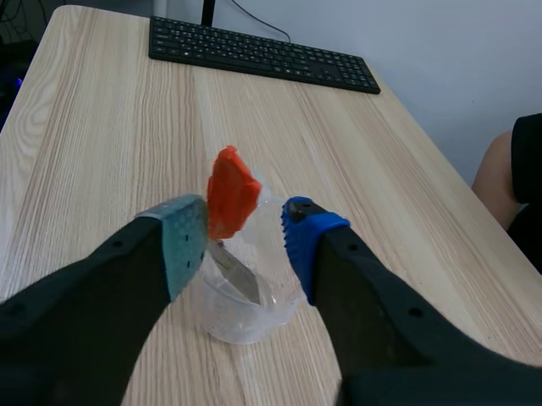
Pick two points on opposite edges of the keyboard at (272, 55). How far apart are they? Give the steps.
Real size ≈ 40.4 cm
Edge pixels: (149, 36), (369, 70)
Size in pixels = √((369 - 149)² + (70 - 36)²) = 223 px
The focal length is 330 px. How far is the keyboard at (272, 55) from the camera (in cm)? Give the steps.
Depth = focal length · real size / size in pixels = 330 · 40.4 / 223 = 59.8 cm
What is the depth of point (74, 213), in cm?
29.0
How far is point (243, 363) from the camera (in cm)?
24.7
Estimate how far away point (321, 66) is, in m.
0.606
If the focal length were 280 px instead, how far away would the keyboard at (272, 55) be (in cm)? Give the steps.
Depth = focal length · real size / size in pixels = 280 · 40.4 / 223 = 50.7 cm
